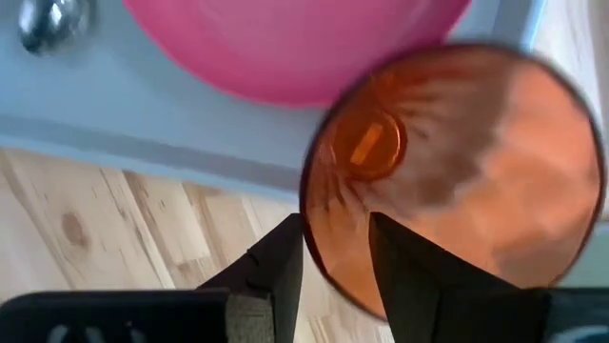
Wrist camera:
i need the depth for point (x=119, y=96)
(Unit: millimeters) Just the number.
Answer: 243
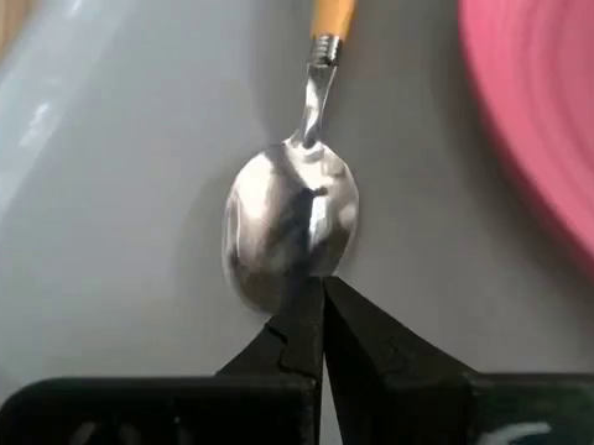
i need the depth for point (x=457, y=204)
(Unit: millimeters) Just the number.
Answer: 134
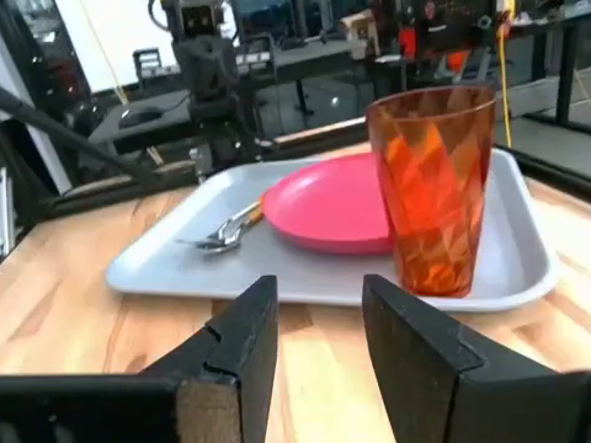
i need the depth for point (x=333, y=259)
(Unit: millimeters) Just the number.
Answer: 421
